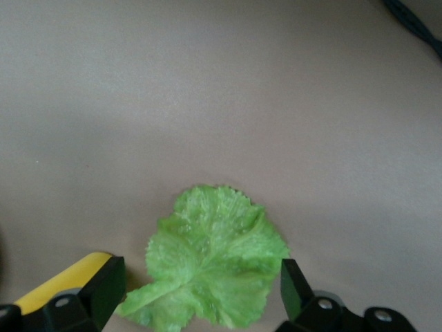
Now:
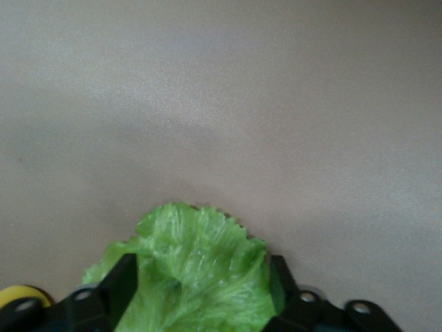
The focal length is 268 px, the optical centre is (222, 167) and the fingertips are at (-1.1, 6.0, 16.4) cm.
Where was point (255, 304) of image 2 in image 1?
[260, 244]
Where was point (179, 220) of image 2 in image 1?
[205, 196]
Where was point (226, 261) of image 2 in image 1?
[238, 220]
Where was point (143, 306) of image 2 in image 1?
[187, 255]
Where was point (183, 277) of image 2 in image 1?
[211, 233]
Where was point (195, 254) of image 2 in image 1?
[218, 217]
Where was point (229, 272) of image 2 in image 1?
[241, 227]
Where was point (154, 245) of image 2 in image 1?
[188, 216]
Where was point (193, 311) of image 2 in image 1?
[220, 254]
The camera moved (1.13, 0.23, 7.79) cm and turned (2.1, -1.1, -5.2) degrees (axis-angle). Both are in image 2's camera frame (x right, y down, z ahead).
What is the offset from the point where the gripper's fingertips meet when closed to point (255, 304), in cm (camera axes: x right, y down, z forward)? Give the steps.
Match in image 1: (260, 244)
Lens distortion: small
With the camera's turn undone = (260, 244) rotated by (-2.1, 1.1, 5.2) degrees = (258, 258)
Parallax in y = 258 - 304 = -46 px
Pixels from centre = 258 - 167 = 91 px
Depth = (focal length · move down - pixels from centre · move ahead) / parallax = (268 · 0.23 - 91 · 7.79) / (-46) = (61.64 - 708.89) / (-46) = -647.25 / (-46) = 14.1 cm
Right of the camera = (x - centre x) · depth / focal length = (255 - 222) · 14.1 / 268 = 1.7 cm
Down from the camera = (y - centre y) · depth / focal length = (304 - 167) · 14.1 / 268 = 7.2 cm
Offset = (right, down, depth) - fingertips = (1.7, 7.2, 14.1) - (-1.1, 6.0, 16.4) = (2.8, 1.2, -2.3) cm
Between the fingers? maybe
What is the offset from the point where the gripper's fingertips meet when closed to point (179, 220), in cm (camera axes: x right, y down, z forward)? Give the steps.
Match in image 1: (205, 196)
Lens distortion: small
With the camera's turn undone = (205, 196) rotated by (-2.1, 1.1, 5.2) degrees = (207, 204)
Parallax in x = 207 - 179 = 28 px
Pixels from centre = 207 - 222 = -15 px
Depth = (focal length · move right - pixels from centre · move ahead) / parallax = (268 · 1.13 - (-15) · 7.79) / 28 = (302.84 - (-116.85)) / 28 = 419.69 / 28 = 15.0 cm
Right of the camera = (x - centre x) · depth / focal length = (179 - 222) · 15.0 / 268 = -2.4 cm
Down from the camera = (y - centre y) · depth / focal length = (220 - 167) · 15.0 / 268 = 3.0 cm
Offset = (right, down, depth) - fingertips = (-2.4, 3.0, 15.0) - (-1.1, 6.0, 16.4) = (-1.3, -3.0, -1.4) cm
Between the fingers? no
